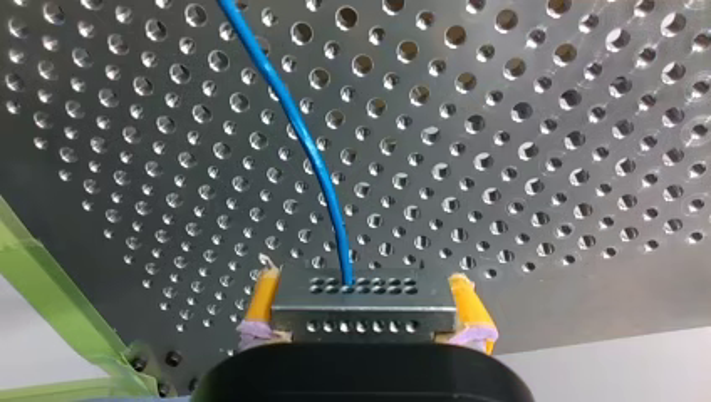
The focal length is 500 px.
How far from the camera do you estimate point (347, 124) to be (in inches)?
9.18

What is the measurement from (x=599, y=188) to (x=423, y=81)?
10.2 centimetres

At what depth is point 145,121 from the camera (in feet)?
0.799

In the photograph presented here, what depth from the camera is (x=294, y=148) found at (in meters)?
0.243

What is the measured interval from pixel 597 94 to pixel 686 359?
191mm

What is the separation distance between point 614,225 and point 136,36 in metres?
0.240

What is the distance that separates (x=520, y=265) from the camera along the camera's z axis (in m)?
0.272

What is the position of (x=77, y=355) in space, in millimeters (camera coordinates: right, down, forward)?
(-202, 102, 367)

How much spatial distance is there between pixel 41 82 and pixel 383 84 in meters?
0.160

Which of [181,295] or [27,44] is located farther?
[181,295]

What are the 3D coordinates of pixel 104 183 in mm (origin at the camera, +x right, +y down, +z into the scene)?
(-134, -17, 268)

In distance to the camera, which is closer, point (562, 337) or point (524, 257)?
point (524, 257)

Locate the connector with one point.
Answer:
(364, 309)

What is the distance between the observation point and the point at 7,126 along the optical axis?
25.3 cm

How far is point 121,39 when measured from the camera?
0.221 metres

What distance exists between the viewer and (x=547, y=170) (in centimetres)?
23.7

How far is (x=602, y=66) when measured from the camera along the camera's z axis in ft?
0.679

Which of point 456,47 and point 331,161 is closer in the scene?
point 456,47
